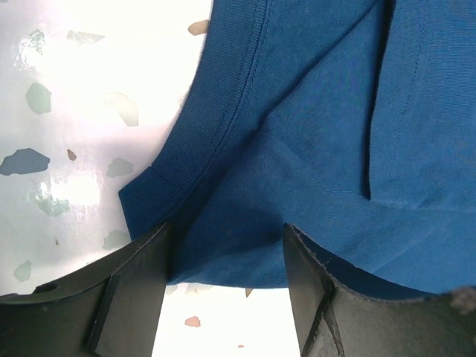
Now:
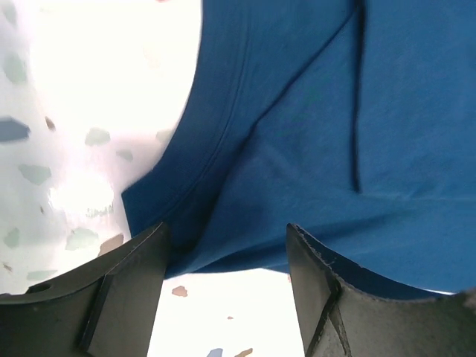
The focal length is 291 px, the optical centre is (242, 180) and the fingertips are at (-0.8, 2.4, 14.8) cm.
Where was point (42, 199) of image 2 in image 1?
[58, 231]
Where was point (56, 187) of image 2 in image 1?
[72, 218]
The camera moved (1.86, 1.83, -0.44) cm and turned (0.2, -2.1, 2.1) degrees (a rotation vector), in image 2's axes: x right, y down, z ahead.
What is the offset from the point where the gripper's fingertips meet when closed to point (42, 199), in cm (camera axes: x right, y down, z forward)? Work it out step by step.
Same point in image 1: (58, 231)
Lens distortion: small
With the camera's turn undone = (58, 231) rotated by (-0.2, 2.1, -2.1) degrees = (74, 237)
Parallax in y = 237 - 199 = 38 px
Pixels from centre = 237 - 180 = 57 px
Depth = (focal length * move down - pixels from centre * move ahead) / parallax = (291 * 1.83 - 57 * (-0.44)) / 38 = (532.53 - (-25.08)) / 38 = 557.61 / 38 = 14.7 cm
Right of the camera: about -10.3 cm
Down from the camera: about 1.0 cm
Offset = (right, down, depth) - fingertips = (-10.3, 1.0, 14.7) - (-0.8, 2.4, 14.8) = (-9.5, -1.4, -0.1) cm
Would the fingertips close on that exact spot? no
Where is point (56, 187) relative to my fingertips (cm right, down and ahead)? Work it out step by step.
Same point in image 1: (72, 218)
Lens distortion: small
With the camera's turn undone = (72, 218) rotated by (-0.2, 2.1, -2.1) degrees = (87, 224)
Parallax in y = 224 - 187 = 37 px
Pixels from centre = 224 - 180 = 44 px
Depth = (focal length * move down - pixels from centre * move ahead) / parallax = (291 * 1.83 - 44 * (-0.44)) / 37 = (532.53 - (-19.36)) / 37 = 551.89 / 37 = 14.9 cm
Right of the camera: about -9.7 cm
Down from the camera: about 0.4 cm
Offset = (right, down, depth) - fingertips = (-9.7, 0.4, 14.9) - (-0.8, 2.4, 14.8) = (-8.9, -2.0, 0.1) cm
Would the fingertips close on that exact spot? no
